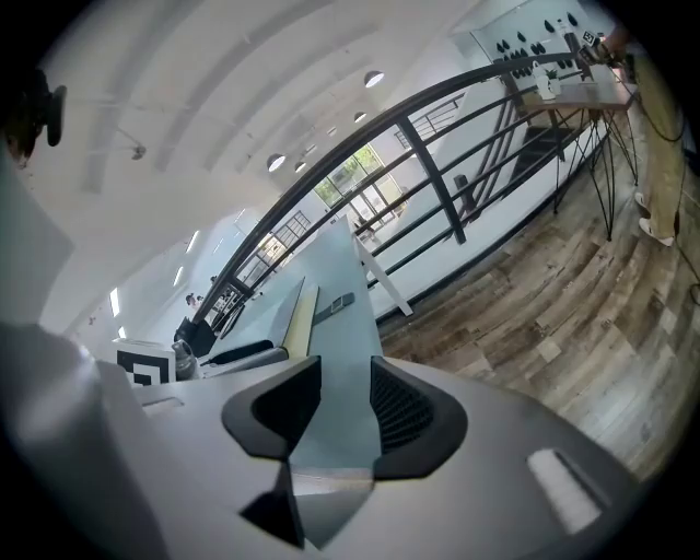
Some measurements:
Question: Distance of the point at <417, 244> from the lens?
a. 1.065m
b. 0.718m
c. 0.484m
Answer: a. 1.065m

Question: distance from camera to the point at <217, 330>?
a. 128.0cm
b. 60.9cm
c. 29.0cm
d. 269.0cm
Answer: a. 128.0cm

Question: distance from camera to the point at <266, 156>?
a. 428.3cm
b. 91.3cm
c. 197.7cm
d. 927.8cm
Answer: a. 428.3cm

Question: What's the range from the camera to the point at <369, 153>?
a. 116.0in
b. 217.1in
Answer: b. 217.1in

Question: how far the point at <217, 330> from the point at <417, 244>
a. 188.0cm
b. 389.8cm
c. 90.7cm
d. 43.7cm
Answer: a. 188.0cm

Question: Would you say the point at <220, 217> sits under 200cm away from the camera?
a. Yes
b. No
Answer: b. No

